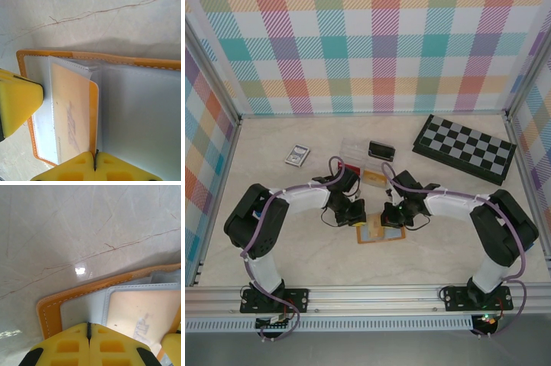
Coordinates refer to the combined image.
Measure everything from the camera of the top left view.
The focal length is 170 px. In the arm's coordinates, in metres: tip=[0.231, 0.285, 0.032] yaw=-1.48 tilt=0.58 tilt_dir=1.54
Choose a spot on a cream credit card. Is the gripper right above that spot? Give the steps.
Cream credit card: at (70, 119)
Going straight down, the gripper lands at: (111, 143)
Gap right in the image ≈ -0.026 m
Gap up in the image ≈ 0.013 m
Image right, in the arm's axes = (cos(yaw), sin(yaw)) = (cos(-1.48), sin(-1.48)) = (0.091, -0.996)
Image up, in the arm's axes = (-sin(yaw), cos(yaw)) = (0.996, 0.091)
Move = gap right × image right + gap up × image up = -0.026 × (0.091, -0.996) + 0.013 × (0.996, 0.091) = (0.011, 0.027) m
Goal = tip + move = (0.231, 0.285) + (0.011, 0.027) = (0.242, 0.312) m
Distance to move = √(0.011² + 0.027²) = 0.029 m
Lined up (within 0.02 m)? 0.029 ≥ 0.02, so no
